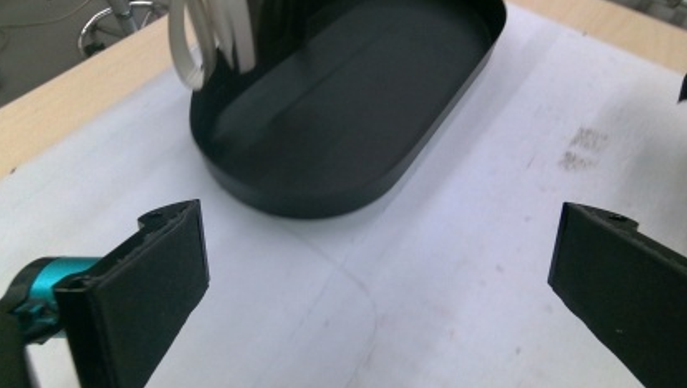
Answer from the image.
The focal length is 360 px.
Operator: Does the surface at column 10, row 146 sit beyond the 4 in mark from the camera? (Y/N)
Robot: Y
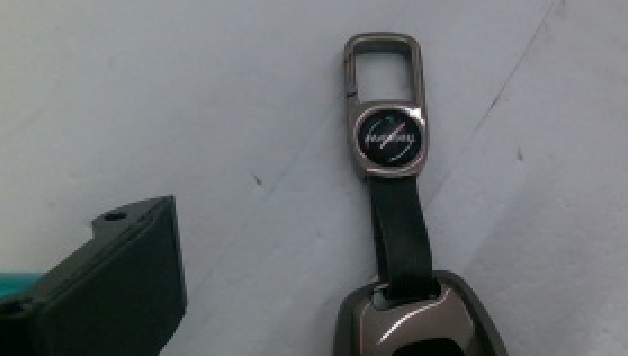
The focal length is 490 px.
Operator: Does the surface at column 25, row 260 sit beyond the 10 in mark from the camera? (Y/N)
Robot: N
